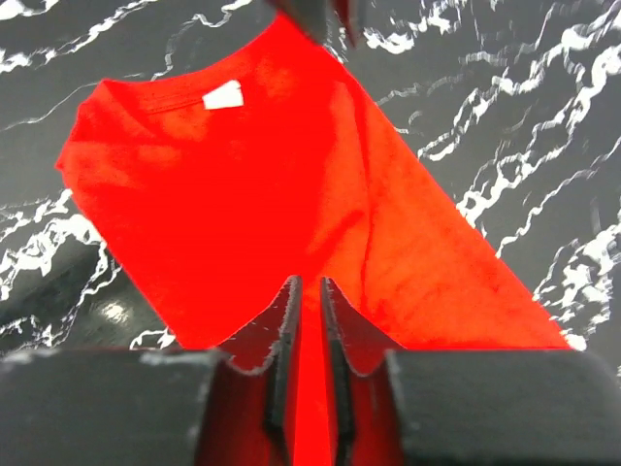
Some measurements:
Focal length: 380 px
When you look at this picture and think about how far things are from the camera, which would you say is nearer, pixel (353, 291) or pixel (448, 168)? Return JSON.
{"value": "pixel (353, 291)"}

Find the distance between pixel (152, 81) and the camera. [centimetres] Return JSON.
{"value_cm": 27.6}

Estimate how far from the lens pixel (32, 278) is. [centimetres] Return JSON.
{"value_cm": 23.5}

